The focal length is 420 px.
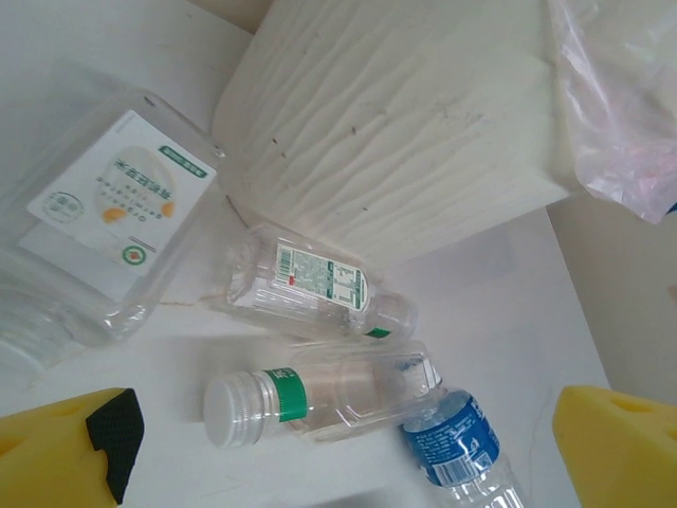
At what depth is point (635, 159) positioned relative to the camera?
0.18 meters

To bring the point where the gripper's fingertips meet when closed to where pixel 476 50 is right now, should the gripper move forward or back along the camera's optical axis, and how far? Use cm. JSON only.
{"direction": "forward", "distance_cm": 7.4}

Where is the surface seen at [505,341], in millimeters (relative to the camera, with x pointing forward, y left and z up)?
(500, -200, -106)

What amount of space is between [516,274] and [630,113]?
0.45 m

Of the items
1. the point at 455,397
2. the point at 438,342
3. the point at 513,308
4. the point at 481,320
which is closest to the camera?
the point at 455,397

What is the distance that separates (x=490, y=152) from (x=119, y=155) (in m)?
0.19

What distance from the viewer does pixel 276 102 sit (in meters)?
0.25

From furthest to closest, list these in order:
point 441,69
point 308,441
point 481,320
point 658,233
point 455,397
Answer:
point 658,233, point 481,320, point 455,397, point 308,441, point 441,69

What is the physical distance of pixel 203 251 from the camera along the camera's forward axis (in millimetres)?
292

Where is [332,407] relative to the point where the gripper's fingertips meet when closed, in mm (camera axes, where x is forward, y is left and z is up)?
(216, 6, -80)

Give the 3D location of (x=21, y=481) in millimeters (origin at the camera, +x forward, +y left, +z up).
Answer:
(63, 48, -35)

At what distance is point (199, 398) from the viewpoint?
0.25 meters

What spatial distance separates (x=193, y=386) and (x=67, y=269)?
10.5cm

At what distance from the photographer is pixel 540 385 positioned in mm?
513

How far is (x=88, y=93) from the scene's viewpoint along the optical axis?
0.28 meters

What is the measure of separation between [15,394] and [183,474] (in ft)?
0.31

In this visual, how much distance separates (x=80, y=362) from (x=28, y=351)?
51mm

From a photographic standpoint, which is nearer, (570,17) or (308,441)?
(570,17)

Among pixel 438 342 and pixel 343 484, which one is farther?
pixel 438 342

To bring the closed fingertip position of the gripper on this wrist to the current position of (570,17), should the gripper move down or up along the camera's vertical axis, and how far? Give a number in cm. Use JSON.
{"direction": "up", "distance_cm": 11.8}

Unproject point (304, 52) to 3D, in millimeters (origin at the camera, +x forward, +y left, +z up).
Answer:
(226, 19, 110)

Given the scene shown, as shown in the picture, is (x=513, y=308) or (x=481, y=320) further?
(x=513, y=308)

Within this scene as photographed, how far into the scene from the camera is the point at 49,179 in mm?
198

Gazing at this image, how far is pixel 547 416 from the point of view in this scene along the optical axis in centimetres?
49.7

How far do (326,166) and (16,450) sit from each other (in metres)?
0.20

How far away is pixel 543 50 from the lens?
0.16 m

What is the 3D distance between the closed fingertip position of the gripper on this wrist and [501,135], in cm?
15.0
